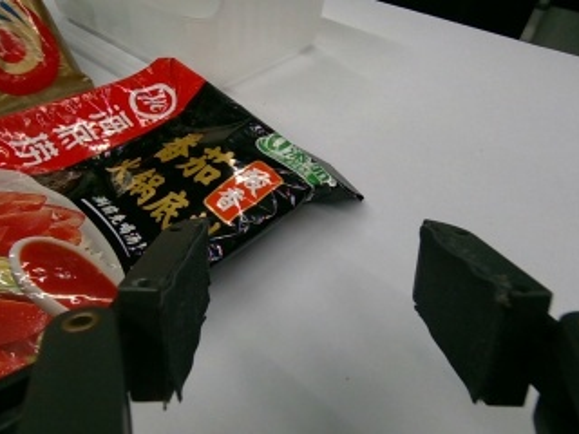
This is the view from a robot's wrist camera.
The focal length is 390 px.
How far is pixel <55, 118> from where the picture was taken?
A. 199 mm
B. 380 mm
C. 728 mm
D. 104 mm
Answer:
A. 199 mm
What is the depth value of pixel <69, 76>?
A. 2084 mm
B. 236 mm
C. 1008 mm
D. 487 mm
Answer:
B. 236 mm
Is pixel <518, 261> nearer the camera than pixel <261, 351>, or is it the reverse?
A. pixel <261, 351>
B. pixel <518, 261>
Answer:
A. pixel <261, 351>
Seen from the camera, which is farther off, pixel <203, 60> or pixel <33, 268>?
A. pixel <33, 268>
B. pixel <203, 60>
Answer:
B. pixel <203, 60>
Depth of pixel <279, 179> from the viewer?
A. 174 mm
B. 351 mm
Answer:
A. 174 mm
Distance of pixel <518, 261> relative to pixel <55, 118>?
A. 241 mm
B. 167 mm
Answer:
A. 241 mm
